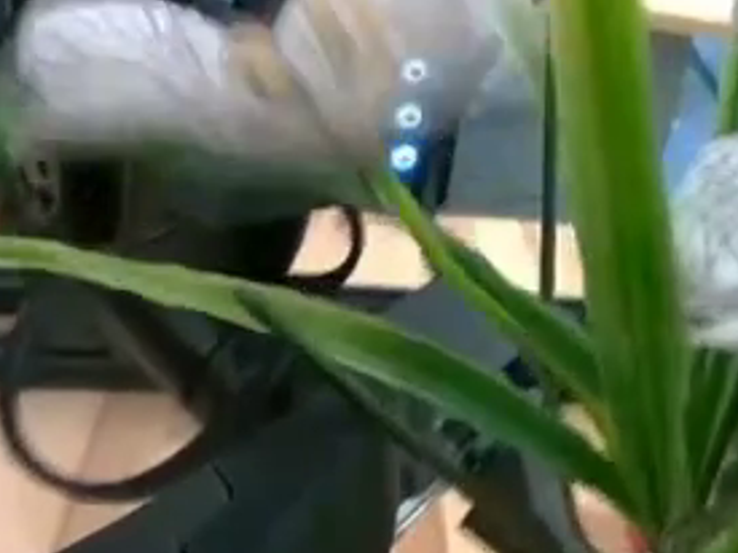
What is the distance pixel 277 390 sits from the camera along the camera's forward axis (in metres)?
0.274

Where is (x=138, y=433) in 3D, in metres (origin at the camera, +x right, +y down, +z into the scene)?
(-0.108, 0.075, 0.448)

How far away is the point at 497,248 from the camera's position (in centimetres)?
60.1

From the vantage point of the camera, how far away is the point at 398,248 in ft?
1.918

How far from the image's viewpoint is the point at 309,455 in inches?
3.10

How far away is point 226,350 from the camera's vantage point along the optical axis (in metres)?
0.285

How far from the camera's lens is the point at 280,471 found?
7.6 centimetres

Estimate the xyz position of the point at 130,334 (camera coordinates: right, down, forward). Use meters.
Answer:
(-0.077, 0.019, 0.308)

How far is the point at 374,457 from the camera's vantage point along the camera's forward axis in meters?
0.088

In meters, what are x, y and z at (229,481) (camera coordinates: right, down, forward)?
(-0.011, 0.017, 0.075)

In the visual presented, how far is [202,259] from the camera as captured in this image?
0.261 metres

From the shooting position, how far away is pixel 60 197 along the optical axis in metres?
0.295
